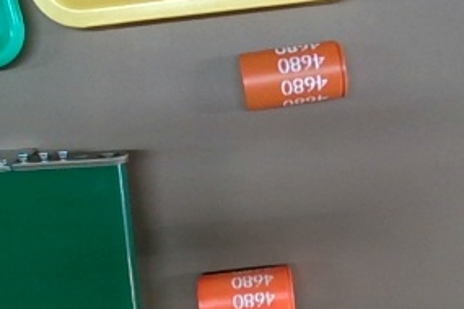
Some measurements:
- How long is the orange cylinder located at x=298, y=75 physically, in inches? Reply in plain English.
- About 3.1 inches, I think.
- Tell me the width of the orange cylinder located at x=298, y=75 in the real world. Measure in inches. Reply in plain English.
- Somewhere near 1.8 inches.
